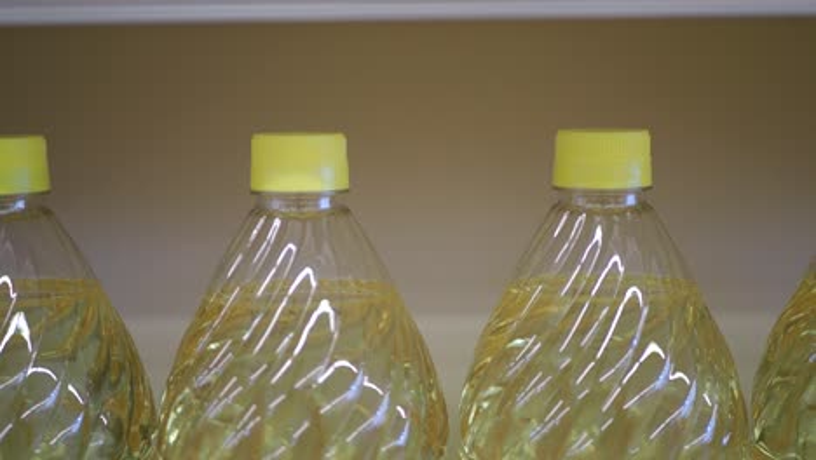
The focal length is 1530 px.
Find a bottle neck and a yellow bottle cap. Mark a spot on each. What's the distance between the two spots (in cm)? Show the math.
Bottle neck: pixel (602, 197), depth ≈ 52.2 cm
Yellow bottle cap: pixel (602, 159), depth ≈ 48.9 cm
Difference in the image plane ≈ 1.2 cm
Depth difference = 52.2 - 48.9 = 3.3 cm
Total distance = √(difference in the image plane² + depth difference²) = √(1.2² + 3.3²) = 3.5 cm
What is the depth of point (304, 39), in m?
0.61
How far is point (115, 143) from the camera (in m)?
0.62
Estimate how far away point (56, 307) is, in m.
0.53
